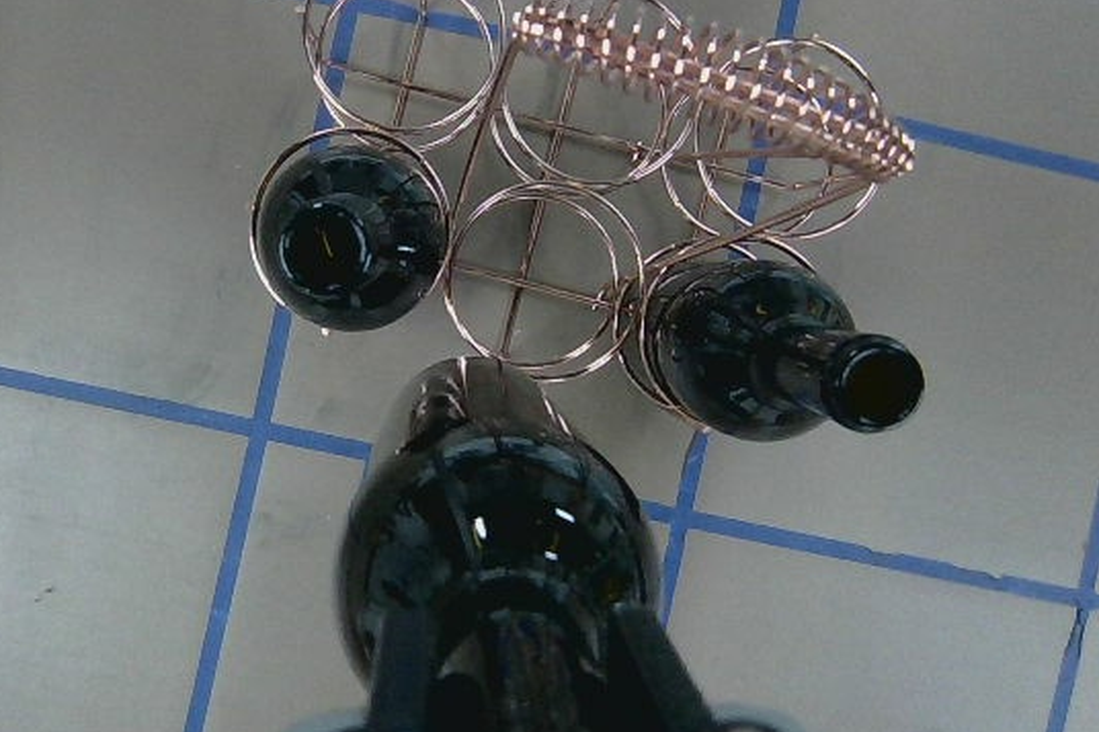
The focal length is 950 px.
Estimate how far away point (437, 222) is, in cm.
36.2
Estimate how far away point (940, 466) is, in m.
0.53
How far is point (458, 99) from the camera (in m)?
0.51
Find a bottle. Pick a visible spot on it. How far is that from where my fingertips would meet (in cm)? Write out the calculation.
Where the fingertips would meet: pixel (521, 665), depth ≈ 16.0 cm
Bottle: pixel (757, 347), depth ≈ 34.3 cm
Forward = object depth - fingertip depth = 34.3 - 16.0 = 18.3 cm
Right of the fingertips ≈ 9.8 cm
Down from the fingertips ≈ -4.6 cm
Straight-line distance = √(forward² + right² + down²) = √(18.3² + 9.8² + (-4.6)²) = 21.3 cm
